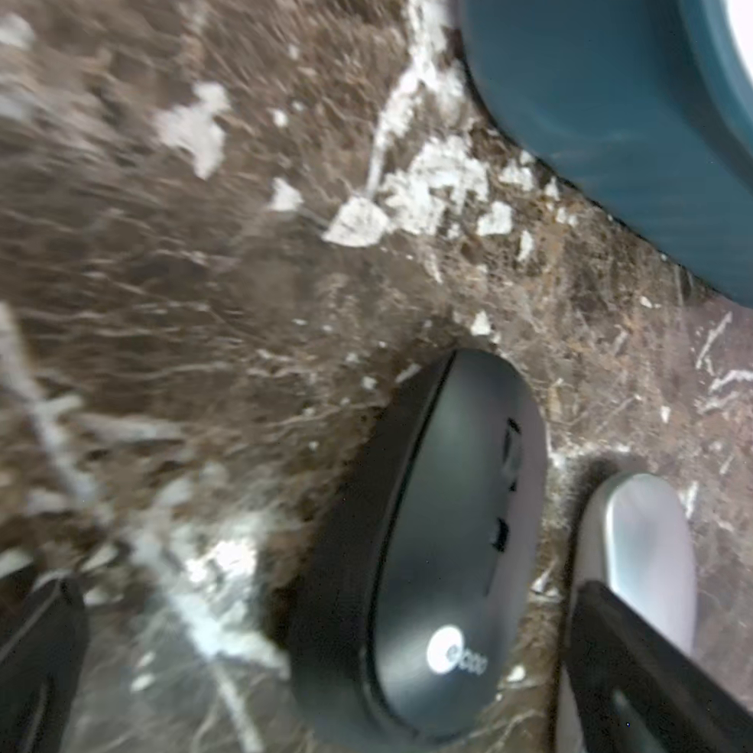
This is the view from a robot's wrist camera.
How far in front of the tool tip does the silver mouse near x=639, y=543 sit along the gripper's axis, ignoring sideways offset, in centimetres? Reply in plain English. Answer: In the gripper's forward direction, the gap from the tips to the silver mouse near x=639, y=543 measures 6.3 cm.
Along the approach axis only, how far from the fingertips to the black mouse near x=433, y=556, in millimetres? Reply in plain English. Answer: The approach-axis offset between the TCP and the black mouse near x=433, y=556 is 19 mm.
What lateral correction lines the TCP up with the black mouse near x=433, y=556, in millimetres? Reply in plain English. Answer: Laterally, the black mouse near x=433, y=556 lies away from the gripper tips by 25 mm to the right.
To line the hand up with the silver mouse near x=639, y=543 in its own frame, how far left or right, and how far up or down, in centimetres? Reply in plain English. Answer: The sideways and vertical offset from the gripper's axis to the silver mouse near x=639, y=543 is 11.0 cm to the right and 5.9 cm down.
